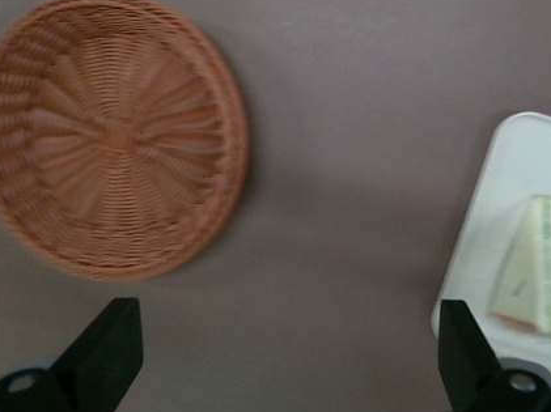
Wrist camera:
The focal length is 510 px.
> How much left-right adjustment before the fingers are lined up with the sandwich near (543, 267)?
232 mm right
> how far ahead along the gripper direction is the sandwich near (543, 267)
338 mm
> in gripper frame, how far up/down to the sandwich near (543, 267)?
132 mm down
